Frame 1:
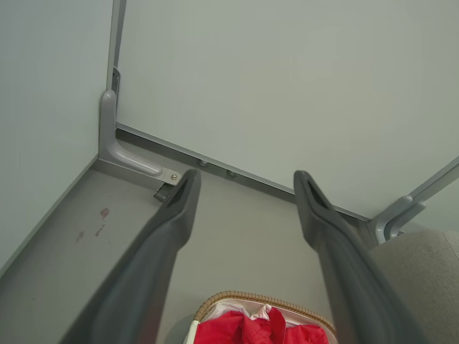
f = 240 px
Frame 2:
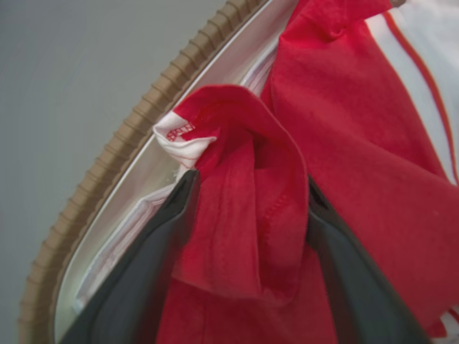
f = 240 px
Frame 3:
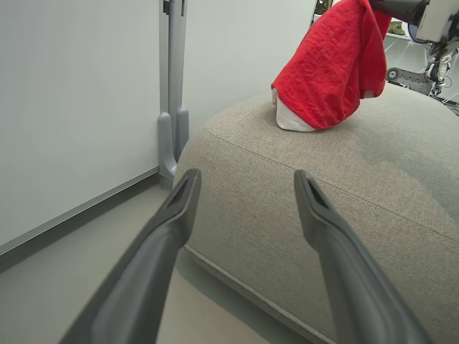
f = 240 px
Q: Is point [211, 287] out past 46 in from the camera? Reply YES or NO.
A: NO
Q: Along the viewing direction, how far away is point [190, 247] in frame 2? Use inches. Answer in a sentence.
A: It's about 3.7 in away.
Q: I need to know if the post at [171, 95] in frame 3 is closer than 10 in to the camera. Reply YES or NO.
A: NO
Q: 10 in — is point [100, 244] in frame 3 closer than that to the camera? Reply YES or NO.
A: NO
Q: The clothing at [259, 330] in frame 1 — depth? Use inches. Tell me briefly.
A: 15.0 in from the camera.
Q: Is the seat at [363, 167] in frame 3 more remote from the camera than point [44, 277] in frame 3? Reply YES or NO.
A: NO
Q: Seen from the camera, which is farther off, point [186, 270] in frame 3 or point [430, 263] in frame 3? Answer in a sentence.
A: Point [186, 270] in frame 3 is the more distant one.
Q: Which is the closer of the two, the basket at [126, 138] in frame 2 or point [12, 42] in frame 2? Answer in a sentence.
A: I'd say the basket at [126, 138] in frame 2.
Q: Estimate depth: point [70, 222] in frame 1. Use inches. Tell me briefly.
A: Around 20.3 in.
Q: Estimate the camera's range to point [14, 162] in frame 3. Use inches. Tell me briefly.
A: 14.7 in.
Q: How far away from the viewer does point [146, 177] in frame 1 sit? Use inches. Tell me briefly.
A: Looks like 25.7 in.
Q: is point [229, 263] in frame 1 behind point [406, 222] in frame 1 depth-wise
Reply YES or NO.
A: NO
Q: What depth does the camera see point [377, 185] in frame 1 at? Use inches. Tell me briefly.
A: Roughly 28.4 in from the viewpoint.
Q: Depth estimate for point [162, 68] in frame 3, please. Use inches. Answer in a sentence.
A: It's 21.5 in away.
